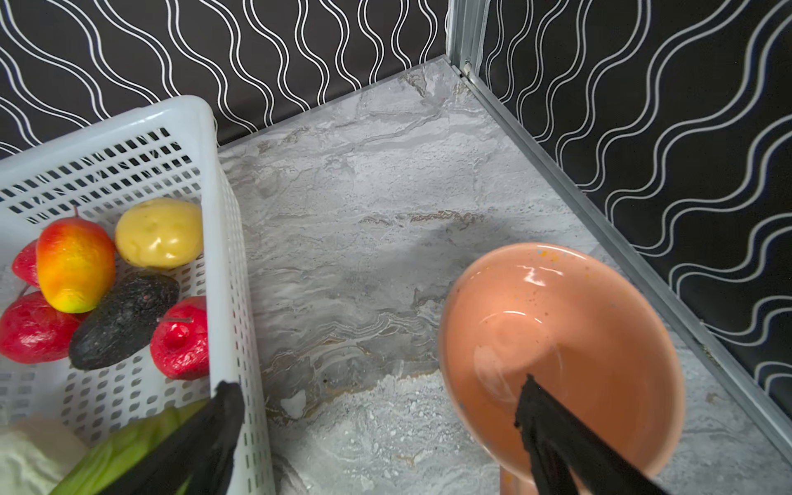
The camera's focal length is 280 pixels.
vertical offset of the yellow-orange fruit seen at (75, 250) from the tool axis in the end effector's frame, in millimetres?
21 millimetres down

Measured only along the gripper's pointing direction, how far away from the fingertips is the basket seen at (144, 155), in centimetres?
21.1 centimetres

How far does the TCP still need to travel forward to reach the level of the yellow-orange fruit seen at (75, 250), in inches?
5.5 inches

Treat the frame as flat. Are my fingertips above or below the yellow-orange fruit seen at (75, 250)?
below

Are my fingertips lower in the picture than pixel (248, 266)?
yes

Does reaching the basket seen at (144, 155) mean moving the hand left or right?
left

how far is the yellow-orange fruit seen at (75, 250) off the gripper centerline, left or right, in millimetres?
247 millimetres left

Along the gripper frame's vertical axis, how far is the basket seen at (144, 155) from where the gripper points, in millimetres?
35 millimetres up

